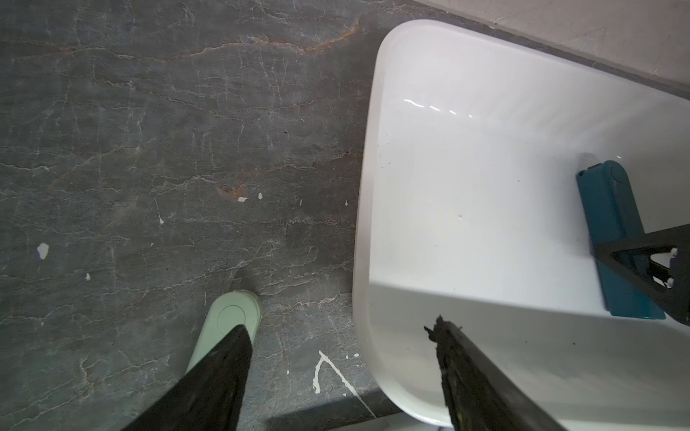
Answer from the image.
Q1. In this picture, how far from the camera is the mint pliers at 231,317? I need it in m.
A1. 0.150 metres.

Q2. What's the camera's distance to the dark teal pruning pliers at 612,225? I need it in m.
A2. 0.226 metres.

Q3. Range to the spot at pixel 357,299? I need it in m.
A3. 0.121 metres.

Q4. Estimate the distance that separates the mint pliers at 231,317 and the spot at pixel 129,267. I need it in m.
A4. 0.088 metres.

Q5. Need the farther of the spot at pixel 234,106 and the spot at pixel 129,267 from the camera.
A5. The spot at pixel 234,106.

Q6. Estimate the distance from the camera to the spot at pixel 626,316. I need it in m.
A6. 0.220 metres.

